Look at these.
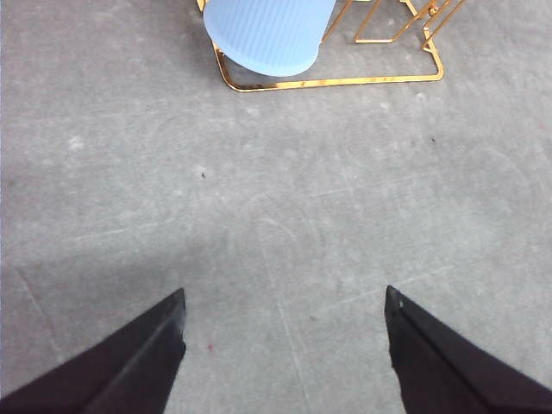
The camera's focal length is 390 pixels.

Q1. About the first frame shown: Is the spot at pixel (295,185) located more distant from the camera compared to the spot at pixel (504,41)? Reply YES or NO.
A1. NO

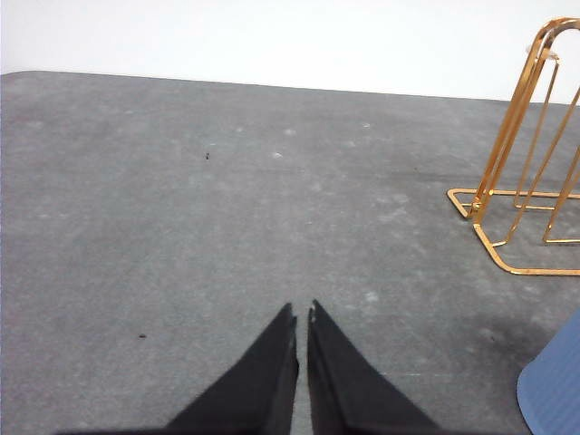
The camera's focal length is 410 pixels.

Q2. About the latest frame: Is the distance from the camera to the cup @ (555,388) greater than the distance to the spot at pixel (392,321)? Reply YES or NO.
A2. NO

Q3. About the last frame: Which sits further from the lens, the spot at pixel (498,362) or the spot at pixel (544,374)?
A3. the spot at pixel (498,362)

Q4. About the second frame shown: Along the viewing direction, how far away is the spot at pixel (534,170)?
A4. roughly 49.1 centimetres

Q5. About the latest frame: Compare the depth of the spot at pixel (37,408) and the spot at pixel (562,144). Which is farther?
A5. the spot at pixel (562,144)

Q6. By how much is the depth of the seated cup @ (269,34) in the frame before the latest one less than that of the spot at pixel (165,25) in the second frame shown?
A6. 39.4 centimetres

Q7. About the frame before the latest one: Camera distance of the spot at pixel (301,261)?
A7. roughly 27.4 centimetres

